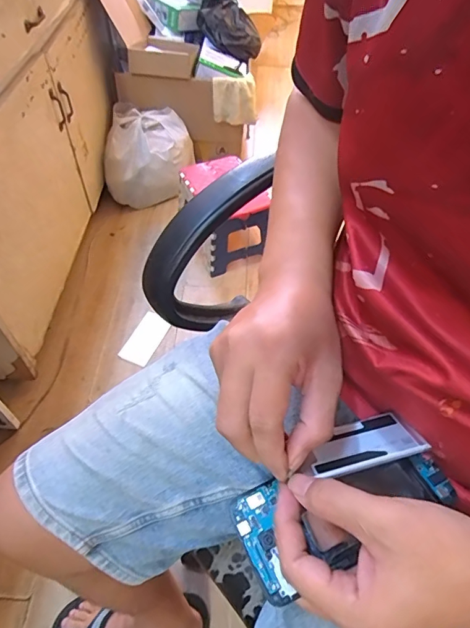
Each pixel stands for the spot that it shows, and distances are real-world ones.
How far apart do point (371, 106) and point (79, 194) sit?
1.227 m

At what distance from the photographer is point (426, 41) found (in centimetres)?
21.4

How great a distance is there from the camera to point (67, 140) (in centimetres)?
119.5

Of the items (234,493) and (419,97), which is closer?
(419,97)

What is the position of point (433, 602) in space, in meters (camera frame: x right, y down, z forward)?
(0.103, 0.148, 0.221)

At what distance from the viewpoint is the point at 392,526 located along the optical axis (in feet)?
0.765

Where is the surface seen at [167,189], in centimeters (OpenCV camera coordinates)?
(-23.6, -43.3, 149.7)

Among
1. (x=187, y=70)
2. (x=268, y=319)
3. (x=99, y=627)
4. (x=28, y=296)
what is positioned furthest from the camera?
(x=187, y=70)

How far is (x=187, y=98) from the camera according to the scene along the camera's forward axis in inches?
57.10

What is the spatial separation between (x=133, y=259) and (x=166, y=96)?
558 millimetres

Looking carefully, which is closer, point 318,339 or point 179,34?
point 318,339

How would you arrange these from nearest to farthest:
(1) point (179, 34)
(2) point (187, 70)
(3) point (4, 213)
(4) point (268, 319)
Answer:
1. (4) point (268, 319)
2. (3) point (4, 213)
3. (2) point (187, 70)
4. (1) point (179, 34)

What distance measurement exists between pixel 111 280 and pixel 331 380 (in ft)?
3.724

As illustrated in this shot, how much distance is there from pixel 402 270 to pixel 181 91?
4.492 ft

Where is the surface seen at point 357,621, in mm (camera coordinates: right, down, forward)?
(65, 164, 229)

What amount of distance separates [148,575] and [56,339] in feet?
2.791

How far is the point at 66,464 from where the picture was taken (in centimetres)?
41.6

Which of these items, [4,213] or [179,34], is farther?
[179,34]

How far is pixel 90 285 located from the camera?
1.295m

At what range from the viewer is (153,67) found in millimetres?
1388

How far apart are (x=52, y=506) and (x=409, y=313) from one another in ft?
1.194

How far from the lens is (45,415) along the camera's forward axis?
1.039m

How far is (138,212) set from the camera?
1.508 metres
